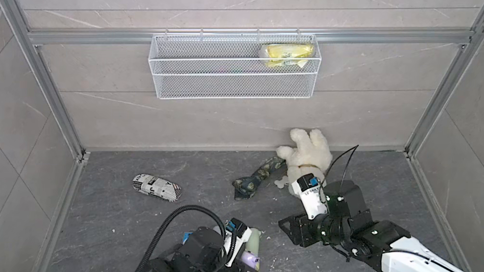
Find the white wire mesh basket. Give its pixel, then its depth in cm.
(259, 67), 91.3 cm
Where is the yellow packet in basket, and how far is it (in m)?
(281, 54), 0.863 m
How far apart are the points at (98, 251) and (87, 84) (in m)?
0.505
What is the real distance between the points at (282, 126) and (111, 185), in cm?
60.1
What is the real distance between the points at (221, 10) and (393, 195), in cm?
75.7
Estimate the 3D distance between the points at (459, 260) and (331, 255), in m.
0.388
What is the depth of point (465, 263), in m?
1.017
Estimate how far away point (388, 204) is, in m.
1.085
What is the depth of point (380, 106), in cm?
113.9
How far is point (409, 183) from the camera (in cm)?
115.6
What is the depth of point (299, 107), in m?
1.129
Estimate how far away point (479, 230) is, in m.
0.975
